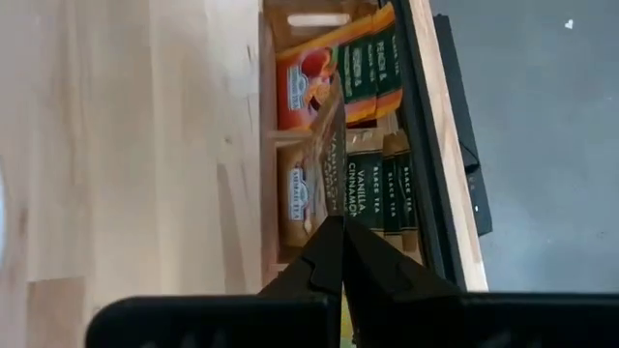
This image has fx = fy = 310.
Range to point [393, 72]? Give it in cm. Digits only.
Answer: 18.1
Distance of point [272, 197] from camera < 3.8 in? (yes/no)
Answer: No.
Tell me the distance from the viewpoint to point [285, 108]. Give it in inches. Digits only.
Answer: 8.3
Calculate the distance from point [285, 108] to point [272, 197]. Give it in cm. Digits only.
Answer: 6.3
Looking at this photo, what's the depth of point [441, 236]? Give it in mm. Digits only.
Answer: 213
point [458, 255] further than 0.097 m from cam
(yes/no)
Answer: Yes.
